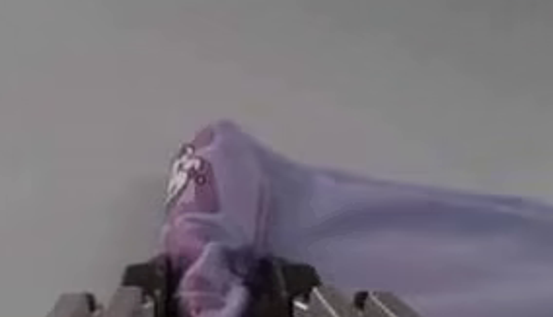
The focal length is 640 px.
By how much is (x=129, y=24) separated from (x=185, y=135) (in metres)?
0.111

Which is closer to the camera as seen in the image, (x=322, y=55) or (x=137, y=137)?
(x=137, y=137)

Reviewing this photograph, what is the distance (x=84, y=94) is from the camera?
317 millimetres

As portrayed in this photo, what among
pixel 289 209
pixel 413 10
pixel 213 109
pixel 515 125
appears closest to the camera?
pixel 289 209

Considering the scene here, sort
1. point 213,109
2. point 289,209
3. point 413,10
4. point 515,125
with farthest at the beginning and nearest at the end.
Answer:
point 413,10, point 515,125, point 213,109, point 289,209

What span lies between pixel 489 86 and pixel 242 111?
177mm

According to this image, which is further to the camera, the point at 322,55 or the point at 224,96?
the point at 322,55

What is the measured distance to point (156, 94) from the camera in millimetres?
332

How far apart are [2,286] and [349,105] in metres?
0.218

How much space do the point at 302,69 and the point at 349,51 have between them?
4.7cm

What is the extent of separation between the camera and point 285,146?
0.324m

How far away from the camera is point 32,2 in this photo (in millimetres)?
378

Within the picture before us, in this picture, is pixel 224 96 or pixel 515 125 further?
pixel 515 125

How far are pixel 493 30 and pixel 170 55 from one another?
0.261m

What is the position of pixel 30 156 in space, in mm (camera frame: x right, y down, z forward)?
(-108, -1, 271)

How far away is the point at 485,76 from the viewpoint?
43.7 centimetres

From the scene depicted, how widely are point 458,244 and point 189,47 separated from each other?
0.614ft

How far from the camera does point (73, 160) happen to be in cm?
27.7

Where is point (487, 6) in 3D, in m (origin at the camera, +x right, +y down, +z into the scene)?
(0.166, -0.122, 0.538)

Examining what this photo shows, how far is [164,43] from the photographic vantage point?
1.235 feet

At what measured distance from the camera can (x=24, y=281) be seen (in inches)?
8.70

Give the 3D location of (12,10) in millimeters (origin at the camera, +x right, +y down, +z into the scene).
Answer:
(-159, -89, 366)

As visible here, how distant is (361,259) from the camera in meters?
0.283
